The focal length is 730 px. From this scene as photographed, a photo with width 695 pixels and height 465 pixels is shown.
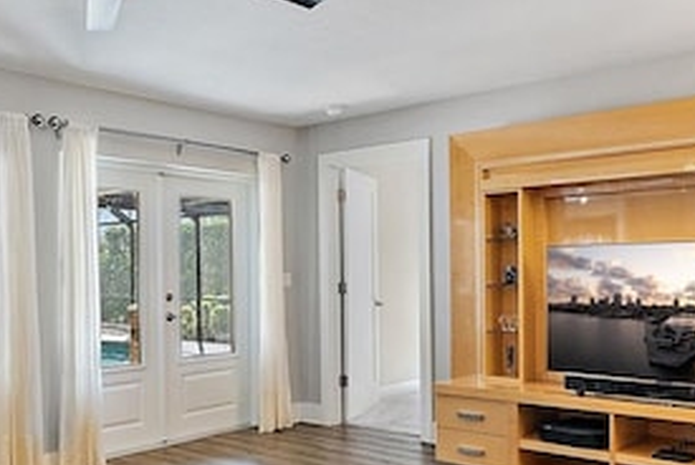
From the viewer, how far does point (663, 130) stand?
4.21 meters

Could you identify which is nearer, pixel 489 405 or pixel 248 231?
pixel 489 405

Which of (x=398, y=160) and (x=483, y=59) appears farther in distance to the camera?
(x=398, y=160)

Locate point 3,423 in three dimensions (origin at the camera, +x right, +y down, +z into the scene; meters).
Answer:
(-1.97, 1.09, 3.99)

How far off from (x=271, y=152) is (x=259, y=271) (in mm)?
968

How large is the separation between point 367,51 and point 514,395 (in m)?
2.07

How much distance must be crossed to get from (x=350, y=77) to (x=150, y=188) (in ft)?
5.47

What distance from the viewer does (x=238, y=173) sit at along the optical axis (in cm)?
576

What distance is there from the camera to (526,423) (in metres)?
4.18

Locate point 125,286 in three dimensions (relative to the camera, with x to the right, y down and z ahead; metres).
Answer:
(-1.59, 0.39, 5.07)

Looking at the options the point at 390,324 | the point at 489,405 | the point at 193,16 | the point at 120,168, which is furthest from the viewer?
the point at 390,324

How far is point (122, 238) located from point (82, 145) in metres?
0.79

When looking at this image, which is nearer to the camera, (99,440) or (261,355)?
(99,440)

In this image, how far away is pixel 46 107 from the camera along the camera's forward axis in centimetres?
449

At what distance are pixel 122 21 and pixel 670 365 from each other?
10.7ft

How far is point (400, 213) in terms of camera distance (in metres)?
7.36

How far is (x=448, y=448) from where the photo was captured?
4.35 metres

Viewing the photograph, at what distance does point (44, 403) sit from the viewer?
4280mm

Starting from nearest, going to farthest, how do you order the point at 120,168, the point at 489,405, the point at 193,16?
the point at 193,16
the point at 489,405
the point at 120,168

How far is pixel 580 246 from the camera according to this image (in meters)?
4.37

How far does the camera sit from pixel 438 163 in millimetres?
5350

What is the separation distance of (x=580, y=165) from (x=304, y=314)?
2.64 m

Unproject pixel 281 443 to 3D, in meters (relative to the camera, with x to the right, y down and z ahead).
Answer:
(-0.49, 1.56, 5.26)
